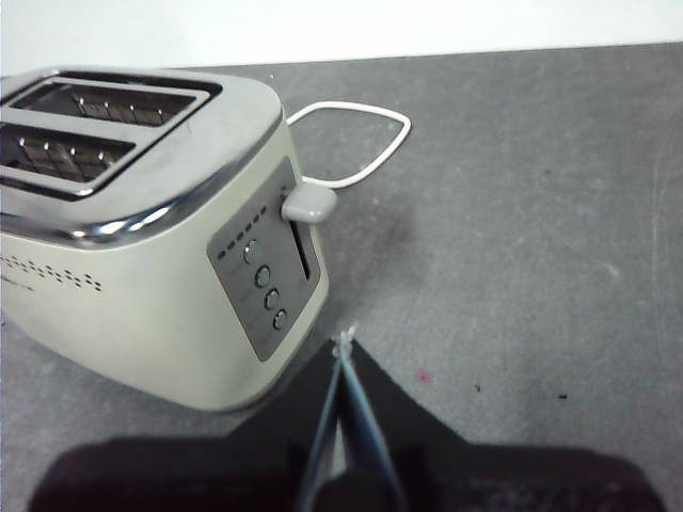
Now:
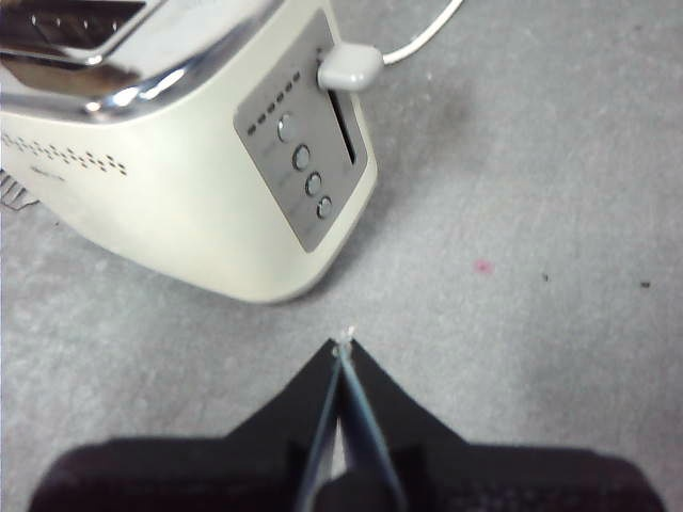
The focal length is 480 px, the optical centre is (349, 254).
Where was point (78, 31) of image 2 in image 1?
[65, 157]
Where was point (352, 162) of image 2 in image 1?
[307, 279]
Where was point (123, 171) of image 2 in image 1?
[98, 288]
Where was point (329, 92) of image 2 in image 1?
[290, 221]
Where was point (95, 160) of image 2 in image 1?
[72, 277]
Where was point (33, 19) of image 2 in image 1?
[21, 142]
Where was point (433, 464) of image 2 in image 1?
on the gripper
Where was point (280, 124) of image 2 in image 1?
[246, 249]
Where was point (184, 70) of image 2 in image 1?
[168, 208]
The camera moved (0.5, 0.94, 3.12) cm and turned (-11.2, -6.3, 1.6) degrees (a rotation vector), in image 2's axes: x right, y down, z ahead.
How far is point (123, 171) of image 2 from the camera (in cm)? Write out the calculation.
In image 1: (98, 288)
Lens distortion: small
Without the rotation = (98, 288) rotated by (11.2, 6.3, -1.6) degrees = (161, 200)
Disparity in x = 161 − 123 = 38 px
Pixels from centre = 161 − 349 = -188 px
Depth = (focal length × move right − pixels from centre × move ahead) ÷ disparity = (480 × 0.5 − (-188) × 3.12) ÷ 38 = (240 − (-586.56)) ÷ 38 = 826.56 ÷ 38 = 21.8 cm
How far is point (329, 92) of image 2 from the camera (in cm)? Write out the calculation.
In image 1: (290, 221)
Lens distortion: small
Without the rotation = (290, 221) rotated by (11.2, 6.3, -1.6) degrees = (340, 126)
Disparity in y = 126 − 92 = 34 px
Pixels from centre = 126 − 254 = -128 px
Depth = (focal length × move down − pixels from centre × move ahead) ÷ disparity = (480 × 0.94 − (-128) × 3.12) ÷ 34 = (451.2 − (-399.36)) ÷ 34 = 850.56 ÷ 34 = 25.0 cm
